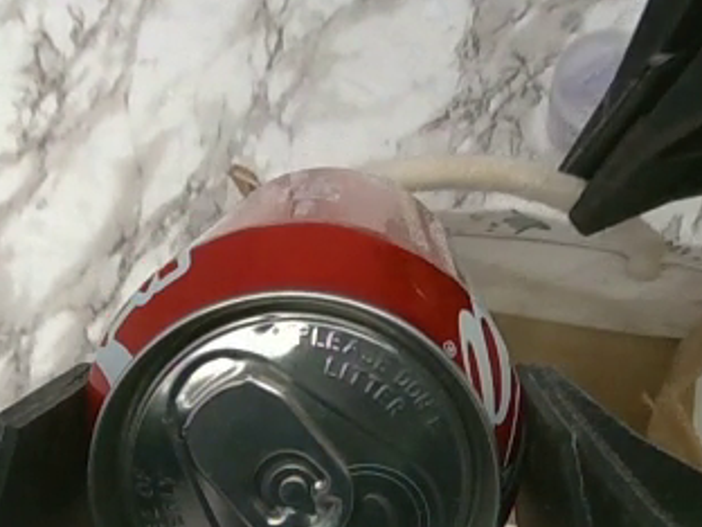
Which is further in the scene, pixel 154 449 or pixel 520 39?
pixel 520 39

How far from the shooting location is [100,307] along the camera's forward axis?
52.1 cm

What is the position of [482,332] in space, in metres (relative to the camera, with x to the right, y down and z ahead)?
(0.018, 0.010, 0.123)

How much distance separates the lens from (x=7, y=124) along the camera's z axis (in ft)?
1.88

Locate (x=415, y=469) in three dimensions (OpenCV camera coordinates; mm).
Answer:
(8, 27, 114)

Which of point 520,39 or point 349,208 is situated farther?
point 520,39

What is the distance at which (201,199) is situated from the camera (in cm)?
53.5

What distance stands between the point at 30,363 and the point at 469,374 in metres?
0.45

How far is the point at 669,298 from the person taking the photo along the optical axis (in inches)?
15.25

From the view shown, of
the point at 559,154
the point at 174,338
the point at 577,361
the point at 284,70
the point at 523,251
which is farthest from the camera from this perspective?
the point at 284,70

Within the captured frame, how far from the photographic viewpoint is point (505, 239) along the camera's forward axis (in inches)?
14.70

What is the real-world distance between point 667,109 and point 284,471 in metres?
0.15

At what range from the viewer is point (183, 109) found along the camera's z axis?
0.56 metres

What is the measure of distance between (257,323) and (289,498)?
0.02 metres

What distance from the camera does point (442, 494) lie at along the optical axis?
0.12m

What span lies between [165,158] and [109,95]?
63 millimetres

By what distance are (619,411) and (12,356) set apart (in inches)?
13.61

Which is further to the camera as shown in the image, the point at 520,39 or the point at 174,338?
the point at 520,39

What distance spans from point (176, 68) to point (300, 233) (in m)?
0.47

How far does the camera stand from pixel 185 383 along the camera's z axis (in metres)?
0.11

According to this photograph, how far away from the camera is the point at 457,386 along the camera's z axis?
111 millimetres

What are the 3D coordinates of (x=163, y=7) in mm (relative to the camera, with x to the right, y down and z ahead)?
(-124, -169, 584)

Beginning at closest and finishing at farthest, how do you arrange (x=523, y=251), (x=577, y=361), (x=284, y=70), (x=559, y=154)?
1. (x=523, y=251)
2. (x=577, y=361)
3. (x=559, y=154)
4. (x=284, y=70)
